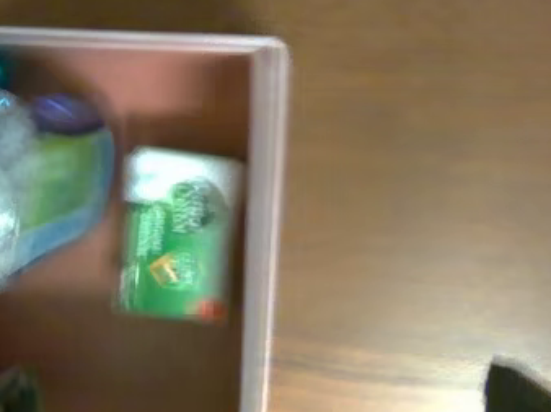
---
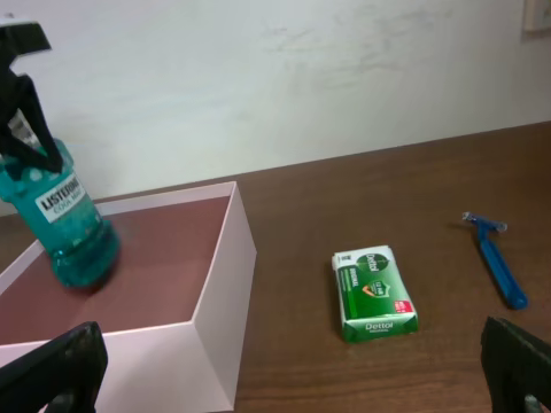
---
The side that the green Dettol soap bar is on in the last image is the right.
